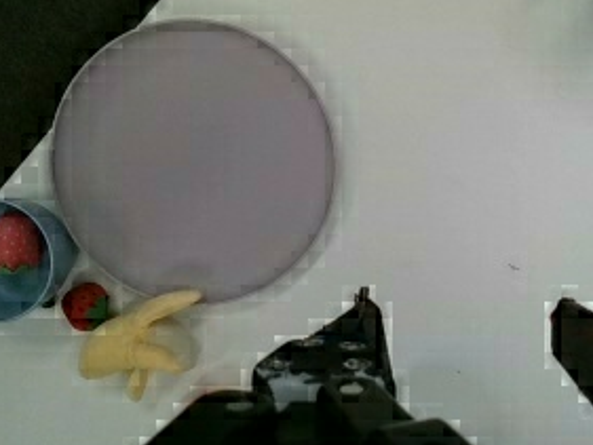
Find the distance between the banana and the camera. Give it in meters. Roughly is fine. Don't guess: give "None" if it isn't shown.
0.52 m

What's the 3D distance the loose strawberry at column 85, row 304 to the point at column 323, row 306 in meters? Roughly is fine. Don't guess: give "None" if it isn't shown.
0.19 m

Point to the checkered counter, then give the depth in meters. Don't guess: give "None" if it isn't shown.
None

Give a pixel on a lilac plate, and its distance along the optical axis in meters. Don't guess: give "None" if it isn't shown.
column 193, row 159, 0.55 m

